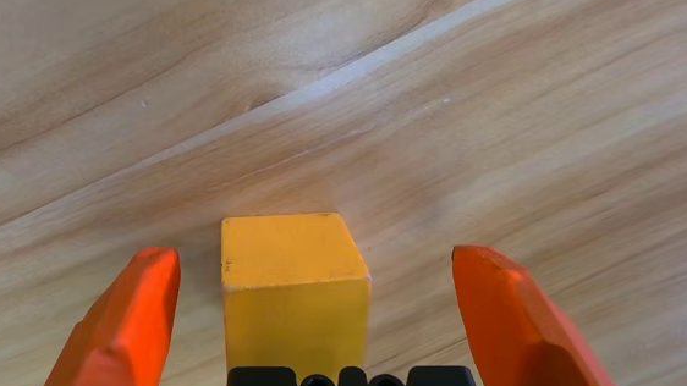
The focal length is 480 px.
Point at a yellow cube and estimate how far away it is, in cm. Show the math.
Pixel: (293, 269)
Edges: (224, 301), (368, 294)
Span in the image = √((368 - 224)² + (301 - 294)²) = 144 px
Actual span ≈ 3.6 cm
Depth = focal length × actual span / span in the image = 480 × 3.6 / 144 = 12.0 cm
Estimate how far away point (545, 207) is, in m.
0.170
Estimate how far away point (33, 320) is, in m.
0.160
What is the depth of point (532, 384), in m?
0.106
